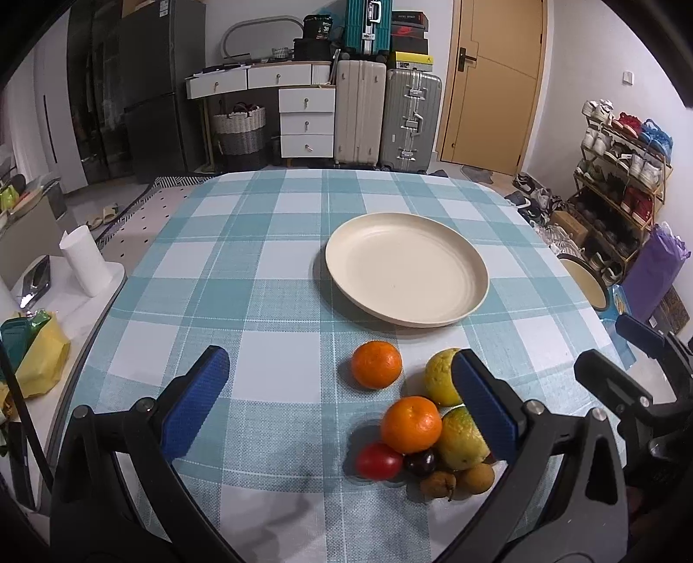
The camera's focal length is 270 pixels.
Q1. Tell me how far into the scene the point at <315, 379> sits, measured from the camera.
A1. approximately 0.24 meters

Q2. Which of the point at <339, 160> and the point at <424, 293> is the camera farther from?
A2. the point at <339, 160>

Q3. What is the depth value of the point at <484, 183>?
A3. approximately 2.01 meters

